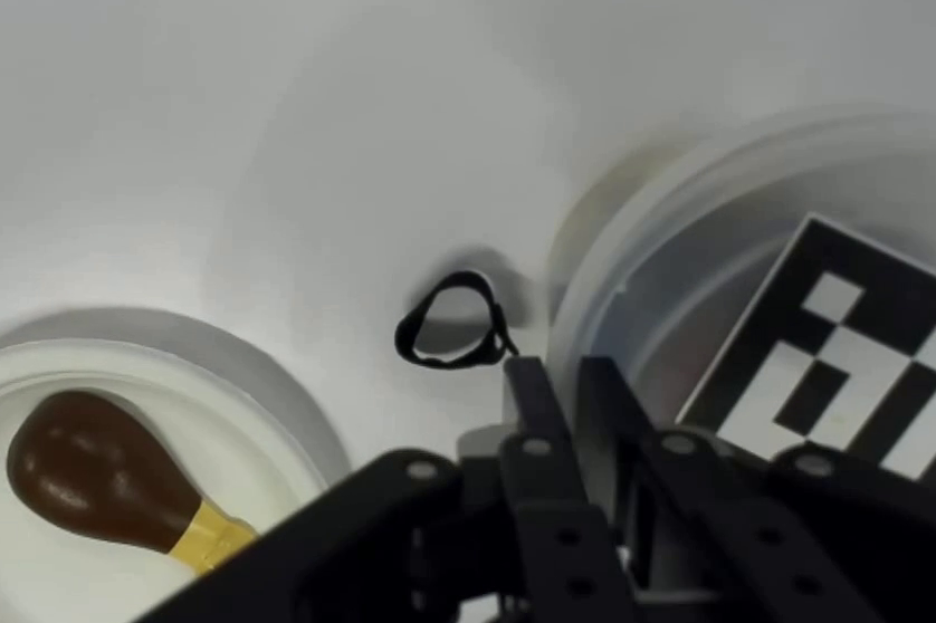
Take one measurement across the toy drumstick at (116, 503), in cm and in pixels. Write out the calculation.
Physical size ~ 3.7 cm
Endpoints: (87, 537), (167, 448)
Size in the image = sqrt((167 - 87)**2 + (537 - 448)**2) = 120 px
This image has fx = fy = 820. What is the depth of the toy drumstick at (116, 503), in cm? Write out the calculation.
Depth = focal length * physical size / size in the image = 820 * 3.7 / 120 = 25.3 cm
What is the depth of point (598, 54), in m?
0.22
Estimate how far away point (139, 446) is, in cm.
25.9
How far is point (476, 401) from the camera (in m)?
0.26
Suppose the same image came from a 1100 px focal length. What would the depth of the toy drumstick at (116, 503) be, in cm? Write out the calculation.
Depth = focal length * physical size / size in the image = 1100 * 3.7 / 120 = 33.9 cm
